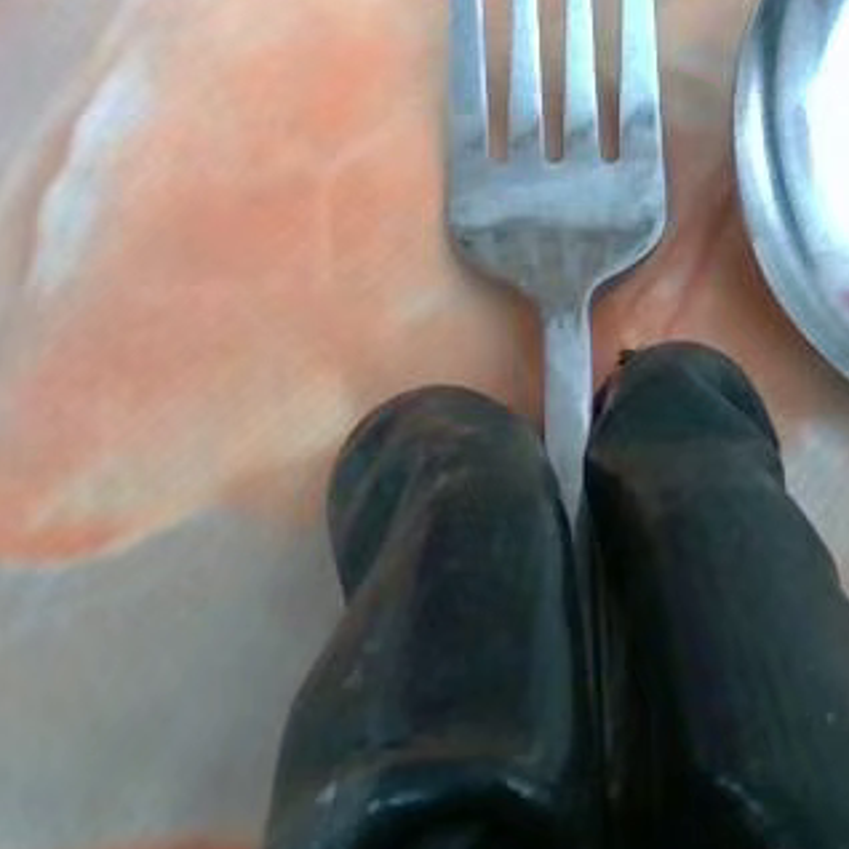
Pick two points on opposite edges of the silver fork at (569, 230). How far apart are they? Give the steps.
Physical size ≈ 2.2 cm
Edges: (452, 230), (660, 230)
Size in pixels = 660 − 452 = 208 px
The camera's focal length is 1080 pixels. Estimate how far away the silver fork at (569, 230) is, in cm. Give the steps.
Distance = focal length × physical size ÷ size in pixels = 1080 × 2.2 ÷ 208 = 11.4 cm
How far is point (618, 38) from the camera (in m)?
0.119
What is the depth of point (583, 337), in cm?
10.0
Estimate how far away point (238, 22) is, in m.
0.126
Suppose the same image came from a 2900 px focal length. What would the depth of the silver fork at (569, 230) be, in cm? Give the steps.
Distance = focal length × physical size ÷ size in pixels = 2900 × 2.2 ÷ 208 = 30.7 cm
